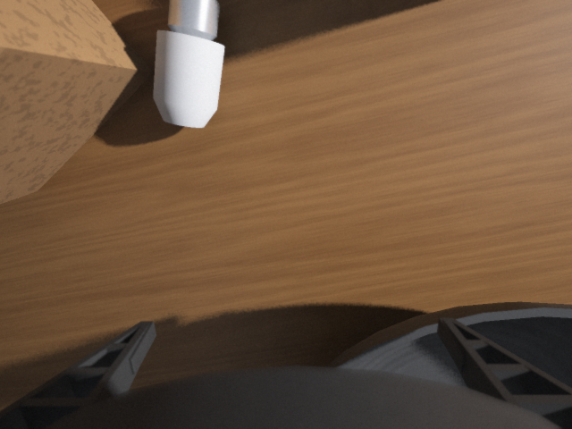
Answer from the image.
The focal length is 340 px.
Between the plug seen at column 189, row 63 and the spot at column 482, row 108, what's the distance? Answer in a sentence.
Between the plug seen at column 189, row 63 and the spot at column 482, row 108, the distance is 0.105 meters.
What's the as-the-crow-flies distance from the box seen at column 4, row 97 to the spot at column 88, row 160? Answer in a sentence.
The Euclidean distance from the box seen at column 4, row 97 to the spot at column 88, row 160 measures 0.067 meters.
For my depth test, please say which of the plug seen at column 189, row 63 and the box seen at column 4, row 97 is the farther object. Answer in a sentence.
When the plug seen at column 189, row 63 and the box seen at column 4, row 97 are compared by camera distance, the farther is the plug.
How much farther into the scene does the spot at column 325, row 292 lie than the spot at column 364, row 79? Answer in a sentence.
The spot at column 325, row 292 sits deeper in the scene than the spot at column 364, row 79, by 0.029 meters.
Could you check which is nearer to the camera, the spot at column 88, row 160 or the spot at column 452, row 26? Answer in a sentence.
Weighing the spot at column 88, row 160 against the spot at column 452, row 26 for camera distance, the nearer is the spot at column 452, row 26.
